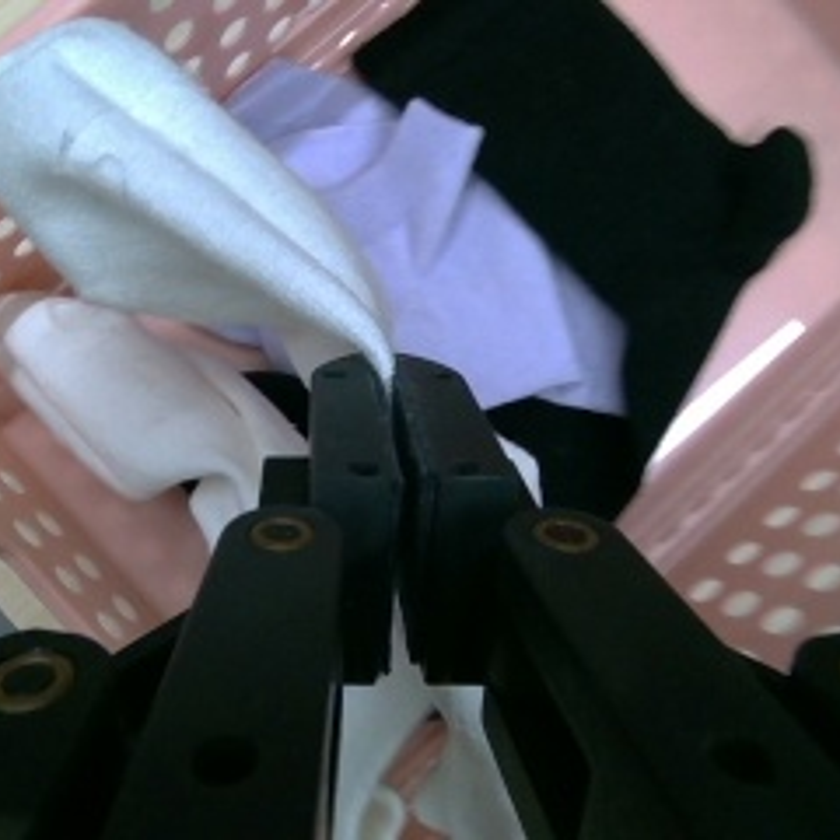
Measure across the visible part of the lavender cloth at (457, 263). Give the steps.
Physical span ≈ 11.7 cm
Opposite edges: (322, 77), (557, 400)
Span in the image = √((557 − 322)² + (400 − 77)²) = 399 px
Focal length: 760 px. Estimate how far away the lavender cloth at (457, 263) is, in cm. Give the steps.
Distance from the camera = focal length × physical span / span in the image = 760 × 11.7 / 399 = 22.3 cm
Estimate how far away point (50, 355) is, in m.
0.18
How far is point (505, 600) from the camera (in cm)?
7.6
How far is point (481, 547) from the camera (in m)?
0.08
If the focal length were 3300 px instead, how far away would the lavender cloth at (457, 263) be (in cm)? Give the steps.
Distance from the camera = focal length × physical span / span in the image = 3300 × 11.7 / 399 = 96.8 cm
